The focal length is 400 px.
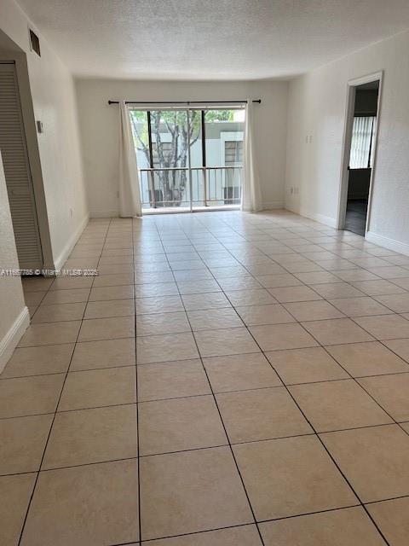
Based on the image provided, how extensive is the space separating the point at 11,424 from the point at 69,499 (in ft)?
1.87

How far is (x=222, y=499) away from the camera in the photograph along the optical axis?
142 centimetres

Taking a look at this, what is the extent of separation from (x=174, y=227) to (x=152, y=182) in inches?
71.5

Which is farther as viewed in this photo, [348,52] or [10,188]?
[348,52]

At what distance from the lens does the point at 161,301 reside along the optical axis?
10.7ft

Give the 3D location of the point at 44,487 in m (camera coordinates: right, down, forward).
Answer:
(-0.58, 0.78, 1.48)

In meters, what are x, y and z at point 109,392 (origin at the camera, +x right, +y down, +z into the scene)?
(-0.48, 0.60, 2.05)

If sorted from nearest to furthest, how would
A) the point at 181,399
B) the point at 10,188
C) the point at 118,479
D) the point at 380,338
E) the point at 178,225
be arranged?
the point at 118,479, the point at 181,399, the point at 380,338, the point at 10,188, the point at 178,225

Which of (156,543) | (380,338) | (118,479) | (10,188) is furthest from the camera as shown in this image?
(10,188)

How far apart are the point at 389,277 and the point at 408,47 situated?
7.90 ft

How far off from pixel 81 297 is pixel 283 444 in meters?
2.26

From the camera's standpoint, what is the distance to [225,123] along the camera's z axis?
7.64m

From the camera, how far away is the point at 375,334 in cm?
261

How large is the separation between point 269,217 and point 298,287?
365cm

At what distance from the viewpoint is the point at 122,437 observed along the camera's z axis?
1725 millimetres

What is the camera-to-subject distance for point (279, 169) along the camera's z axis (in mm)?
7750

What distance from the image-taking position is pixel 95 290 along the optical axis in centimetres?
355

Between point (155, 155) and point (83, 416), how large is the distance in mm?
6398

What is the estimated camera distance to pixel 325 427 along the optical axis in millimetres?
1761

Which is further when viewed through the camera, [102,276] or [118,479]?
[102,276]

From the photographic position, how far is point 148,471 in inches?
60.7

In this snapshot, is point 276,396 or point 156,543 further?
point 276,396

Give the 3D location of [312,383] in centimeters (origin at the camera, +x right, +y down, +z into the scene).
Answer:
(56, 57, 209)
